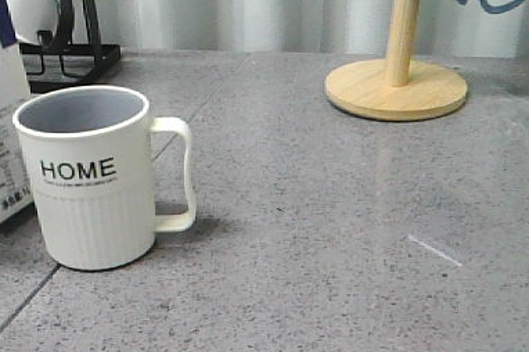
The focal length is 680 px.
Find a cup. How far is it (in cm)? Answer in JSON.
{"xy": [83, 136], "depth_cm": 37.2}
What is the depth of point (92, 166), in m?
0.384
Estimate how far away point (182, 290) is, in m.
0.410
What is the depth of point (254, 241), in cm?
44.8
